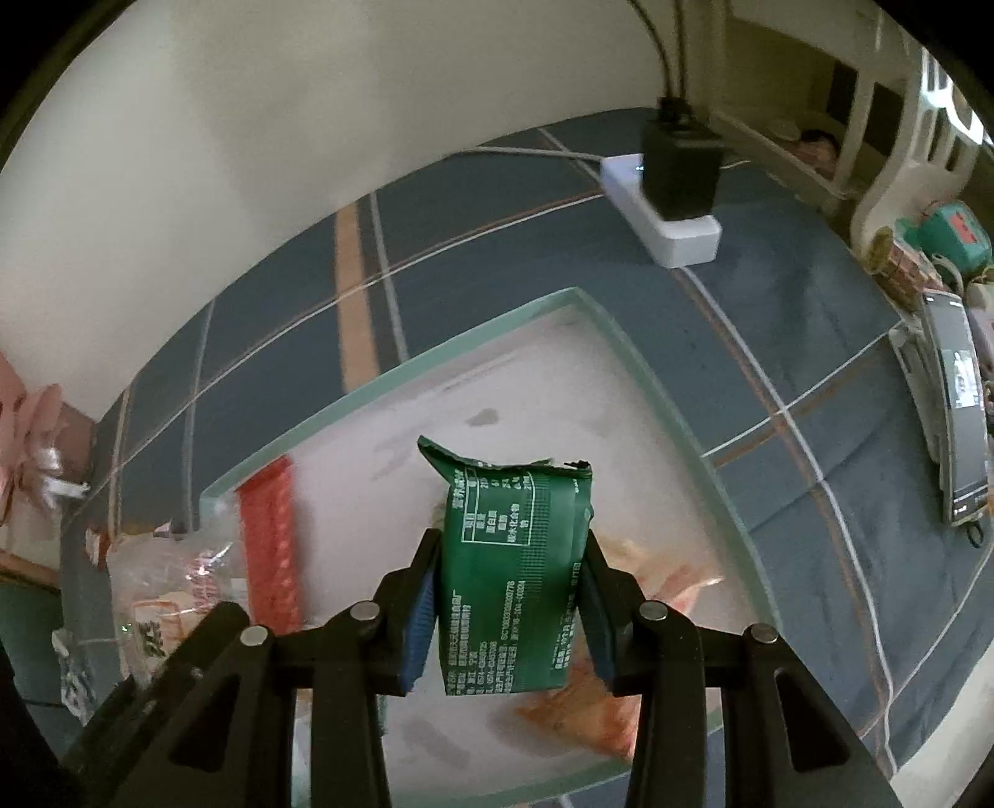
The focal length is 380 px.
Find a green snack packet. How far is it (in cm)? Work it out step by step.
Location: (513, 560)
Endpoints: (441, 566), (583, 561)
Size in the image = sqrt((583 - 441)^2 + (566 - 561)^2) = 142 px
Physical size: about 4.0 cm
Depth = focal length * physical size / size in the image = 380 * 4.0 / 142 = 10.7 cm
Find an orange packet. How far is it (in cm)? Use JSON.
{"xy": [599, 713], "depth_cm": 11.6}
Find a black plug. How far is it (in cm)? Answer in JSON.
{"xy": [674, 187], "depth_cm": 17.9}
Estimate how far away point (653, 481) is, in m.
0.18
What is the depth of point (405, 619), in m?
0.08
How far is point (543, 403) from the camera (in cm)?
21.0
